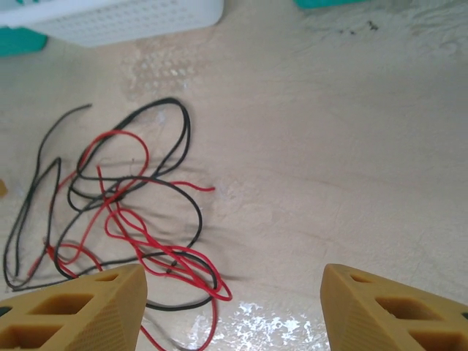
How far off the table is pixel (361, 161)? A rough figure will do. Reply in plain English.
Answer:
Its height is 0 cm.
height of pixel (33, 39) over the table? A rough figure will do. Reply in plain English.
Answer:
It's 2 cm up.
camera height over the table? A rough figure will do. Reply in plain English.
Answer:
It's 25 cm up.
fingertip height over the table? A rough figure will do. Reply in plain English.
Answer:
The tips are 15 cm up.
